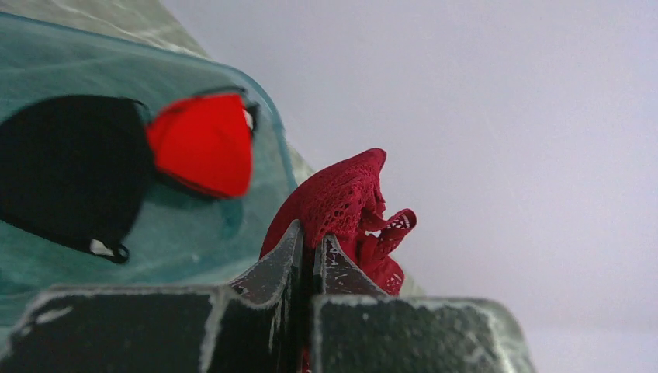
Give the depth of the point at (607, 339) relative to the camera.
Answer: around 78.1 cm
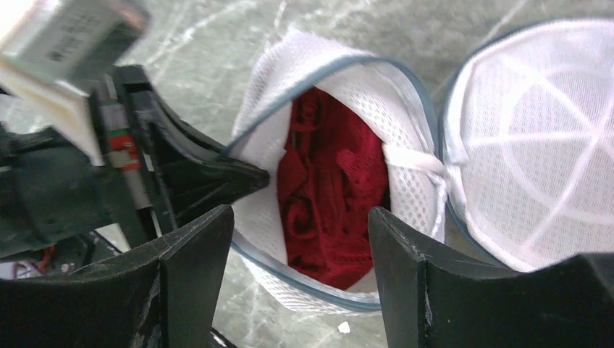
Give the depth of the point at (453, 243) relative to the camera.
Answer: around 22.0 cm
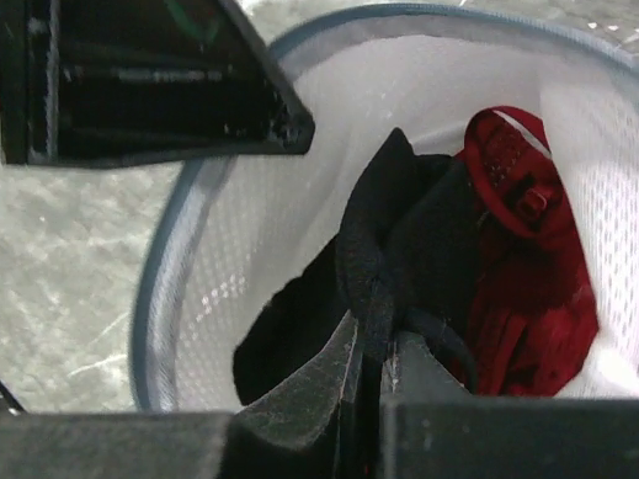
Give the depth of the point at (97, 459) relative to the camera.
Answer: around 3.4 cm
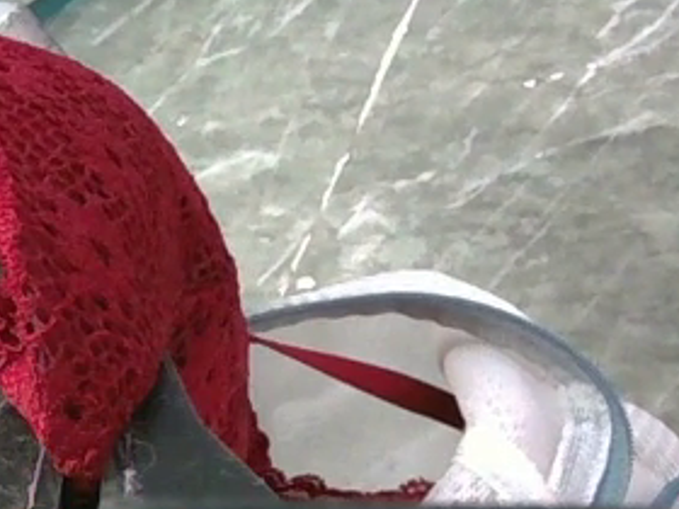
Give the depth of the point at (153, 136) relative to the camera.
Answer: around 12.8 cm
